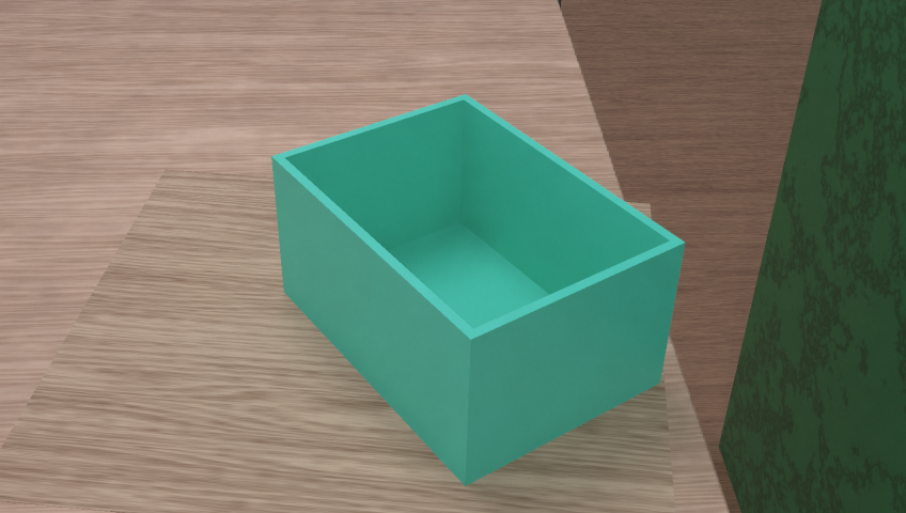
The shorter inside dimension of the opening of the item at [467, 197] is 16 centimetres.
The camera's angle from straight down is 54 degrees.
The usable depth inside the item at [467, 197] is 12 centimetres.
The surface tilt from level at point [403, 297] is 90 degrees.
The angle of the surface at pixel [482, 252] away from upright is 90 degrees.
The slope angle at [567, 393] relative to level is 90 degrees.
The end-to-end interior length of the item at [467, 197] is 23 centimetres.
